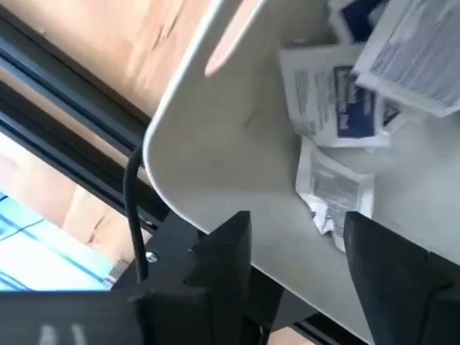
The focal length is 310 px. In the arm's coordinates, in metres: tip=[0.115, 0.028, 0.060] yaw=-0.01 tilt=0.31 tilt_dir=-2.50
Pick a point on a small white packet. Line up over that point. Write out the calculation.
Small white packet: at (335, 110)
Going straight down, the gripper lands at: (321, 155)
Error right in the image ≈ 0.004 m
Error up in the image ≈ 0.022 m
Image right, in the arm's axes = (cos(yaw), sin(yaw)) = (cos(-0.01), sin(-0.01)) = (1.000, -0.010)
Image up, in the arm's axes = (-sin(yaw), cos(yaw)) = (0.010, 1.000)
Move = error right × image right + error up × image up = 0.004 × (1.000, -0.010) + 0.022 × (0.010, 1.000) = (0.004, 0.022) m
Goal = tip + move = (0.115, 0.028) + (0.004, 0.022) = (0.119, 0.050) m
Distance to move = √(0.004² + 0.022²) = 0.022 m
Already lined up (within 0.02 m)? 0.022 ≥ 0.02, so no
